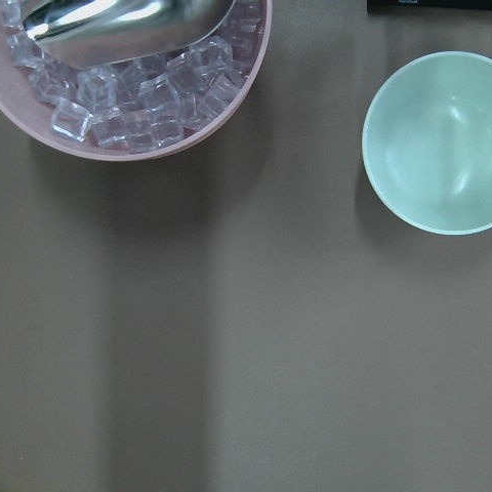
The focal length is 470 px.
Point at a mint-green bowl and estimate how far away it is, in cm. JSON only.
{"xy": [455, 130], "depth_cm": 40.0}
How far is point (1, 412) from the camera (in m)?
0.397
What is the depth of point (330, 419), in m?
0.403
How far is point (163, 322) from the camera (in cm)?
40.0
